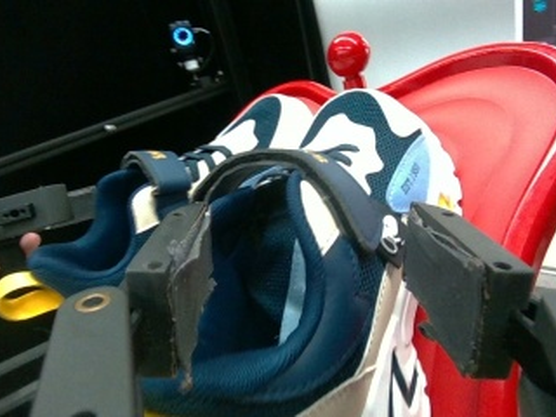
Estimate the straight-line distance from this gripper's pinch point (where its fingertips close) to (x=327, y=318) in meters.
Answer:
0.030

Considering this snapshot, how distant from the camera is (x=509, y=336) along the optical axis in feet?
0.235

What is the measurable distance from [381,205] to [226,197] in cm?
6.5

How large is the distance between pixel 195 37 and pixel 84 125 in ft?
1.602

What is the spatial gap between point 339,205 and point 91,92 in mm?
1179

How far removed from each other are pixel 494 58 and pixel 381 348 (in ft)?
0.642

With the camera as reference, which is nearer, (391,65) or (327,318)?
(327,318)

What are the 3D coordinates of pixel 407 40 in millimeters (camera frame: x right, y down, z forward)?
(500, -649, 1456)

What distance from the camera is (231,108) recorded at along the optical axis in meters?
1.414

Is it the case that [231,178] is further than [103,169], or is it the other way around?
[103,169]

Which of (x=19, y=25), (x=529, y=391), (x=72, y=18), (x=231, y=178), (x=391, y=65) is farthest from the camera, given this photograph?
(x=391, y=65)

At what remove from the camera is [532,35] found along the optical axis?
1.227 m

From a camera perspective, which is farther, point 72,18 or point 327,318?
point 72,18

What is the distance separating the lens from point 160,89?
125.5 cm

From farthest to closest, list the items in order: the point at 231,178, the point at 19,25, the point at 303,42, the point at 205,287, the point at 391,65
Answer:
the point at 391,65 > the point at 303,42 > the point at 19,25 > the point at 231,178 > the point at 205,287

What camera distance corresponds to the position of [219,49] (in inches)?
51.95

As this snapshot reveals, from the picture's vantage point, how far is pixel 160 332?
0.072 metres

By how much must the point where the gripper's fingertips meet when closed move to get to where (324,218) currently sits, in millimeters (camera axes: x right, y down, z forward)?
(8, -3, 19)

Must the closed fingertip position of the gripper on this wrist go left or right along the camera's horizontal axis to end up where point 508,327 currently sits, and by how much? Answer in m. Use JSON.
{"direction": "right", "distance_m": 0.036}

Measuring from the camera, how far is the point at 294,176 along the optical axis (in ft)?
0.457

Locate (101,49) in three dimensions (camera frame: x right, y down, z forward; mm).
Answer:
(-526, -475, 1116)

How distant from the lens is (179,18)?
4.219 feet

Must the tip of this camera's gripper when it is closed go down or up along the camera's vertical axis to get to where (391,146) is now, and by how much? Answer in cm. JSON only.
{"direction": "up", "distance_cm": 3.7}

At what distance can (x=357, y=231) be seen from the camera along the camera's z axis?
0.129m

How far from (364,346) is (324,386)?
0.022 metres

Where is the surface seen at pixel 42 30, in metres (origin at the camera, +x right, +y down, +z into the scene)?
(-0.635, -0.481, 1.005)

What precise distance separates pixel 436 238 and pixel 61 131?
118.9 cm
